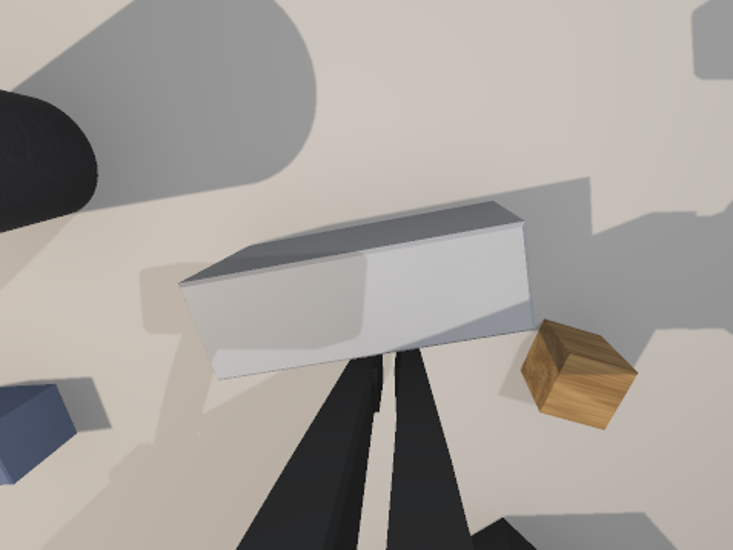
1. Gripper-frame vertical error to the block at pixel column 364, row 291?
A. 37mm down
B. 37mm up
B
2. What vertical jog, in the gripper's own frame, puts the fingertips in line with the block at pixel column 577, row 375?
7mm down.
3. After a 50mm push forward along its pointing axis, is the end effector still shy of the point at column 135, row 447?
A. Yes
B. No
B
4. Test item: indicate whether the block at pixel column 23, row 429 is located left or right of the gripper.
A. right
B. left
B
